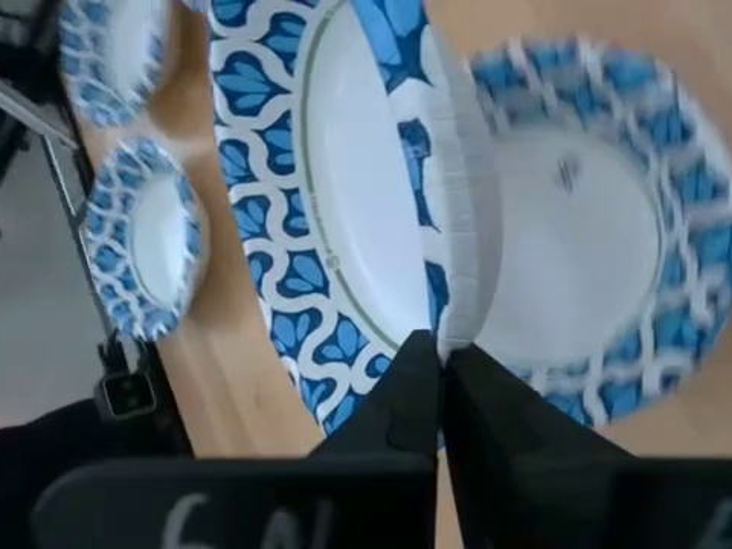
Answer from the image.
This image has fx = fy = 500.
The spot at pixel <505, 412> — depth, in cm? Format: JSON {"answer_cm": 6.8}
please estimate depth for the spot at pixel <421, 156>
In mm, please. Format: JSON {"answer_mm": 93}
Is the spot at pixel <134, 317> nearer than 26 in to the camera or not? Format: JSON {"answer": true}
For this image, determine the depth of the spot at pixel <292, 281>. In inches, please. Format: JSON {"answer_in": 7.3}
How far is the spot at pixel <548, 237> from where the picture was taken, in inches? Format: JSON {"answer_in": 9.9}
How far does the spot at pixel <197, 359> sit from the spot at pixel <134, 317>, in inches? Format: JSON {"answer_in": 2.9}
